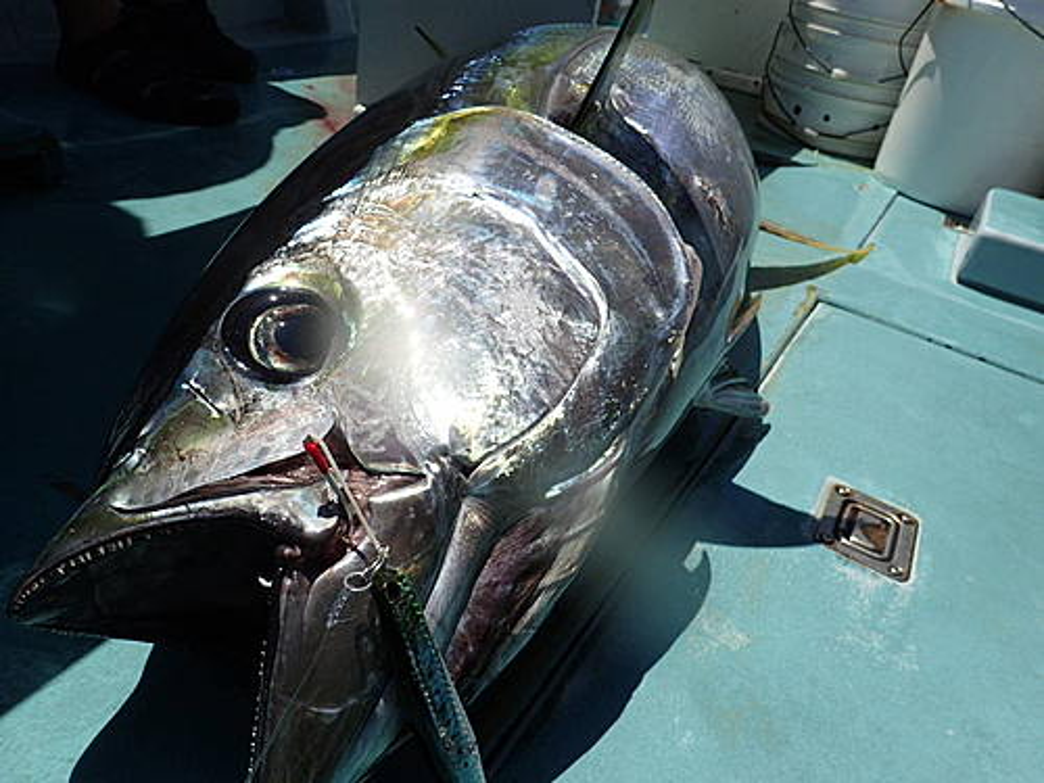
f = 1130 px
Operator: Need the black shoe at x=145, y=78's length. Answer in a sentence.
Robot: It measures roughly 0.3 meters.
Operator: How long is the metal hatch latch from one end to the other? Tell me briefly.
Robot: Maybe 0.1 meters.
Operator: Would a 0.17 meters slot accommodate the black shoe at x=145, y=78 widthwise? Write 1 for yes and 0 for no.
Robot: 1
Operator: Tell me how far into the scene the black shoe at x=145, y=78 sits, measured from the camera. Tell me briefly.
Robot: 1.7 meters from the camera.
